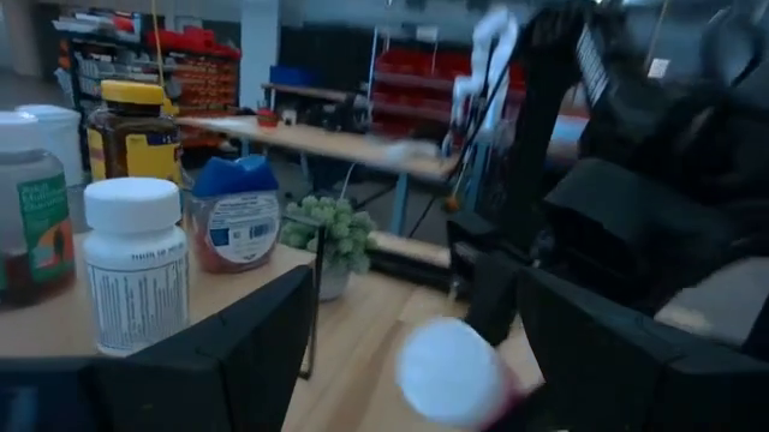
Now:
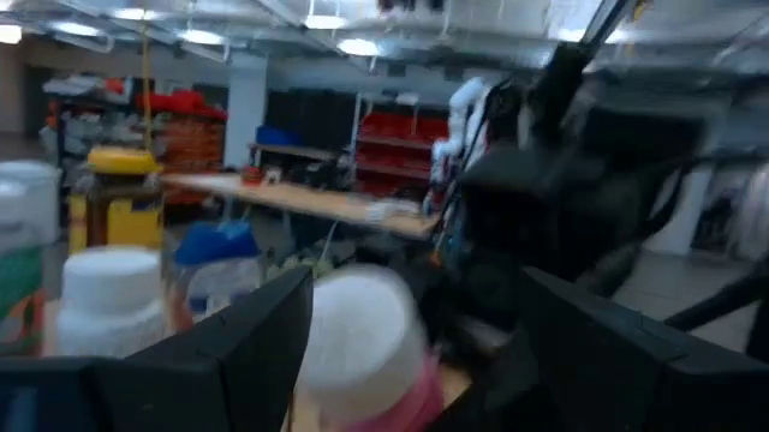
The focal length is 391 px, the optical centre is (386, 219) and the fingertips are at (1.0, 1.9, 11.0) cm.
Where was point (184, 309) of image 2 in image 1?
[206, 242]
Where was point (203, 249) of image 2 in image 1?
[221, 180]
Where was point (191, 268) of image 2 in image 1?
[210, 201]
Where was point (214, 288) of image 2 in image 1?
[234, 221]
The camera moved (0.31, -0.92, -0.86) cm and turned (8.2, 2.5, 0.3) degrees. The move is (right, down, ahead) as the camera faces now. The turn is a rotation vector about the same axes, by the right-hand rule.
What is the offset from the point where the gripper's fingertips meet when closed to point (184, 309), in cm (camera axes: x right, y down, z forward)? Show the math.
Match in image 1: (206, 242)
Lens distortion: small
With the camera's turn undone = (206, 242) rotated by (-8.2, -2.5, -0.3) degrees = (181, 301)
Parallax in y = 301 - 309 = -8 px, too small to triangulate
Estimated depth ~ 29.8 cm
Right of the camera ~ -15.6 cm
Down from the camera ~ 6.9 cm
Offset = (right, down, depth) - fingertips = (-15.6, 6.9, 29.8) - (1.0, 1.9, 11.0) = (-16.6, 5.0, 18.8) cm
Is that point where the fingertips would close? no
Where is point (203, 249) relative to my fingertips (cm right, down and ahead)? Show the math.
Match in image 1: (221, 180)
Lens distortion: small
With the camera's turn undone = (221, 180) rotated by (-8.2, -2.5, -0.3) degrees = (201, 237)
Parallax in y = 237 - 249 = -12 px
Pixels from centre = 237 - 219 = 18 px
Depth = (focal length * move down - pixels from centre * move ahead) / parallax = (391 * (-0.92) - 18 * (-0.86)) / (-12) = (-359.72 - (-15.48)) / (-12) = -344.24 / (-12) = 28.7 cm
Right of the camera ~ -13.6 cm
Down from the camera ~ 2.2 cm
Offset = (right, down, depth) - fingertips = (-13.6, 2.2, 28.7) - (1.0, 1.9, 11.0) = (-14.6, 0.3, 17.7) cm
Is that point where the fingertips would close? no
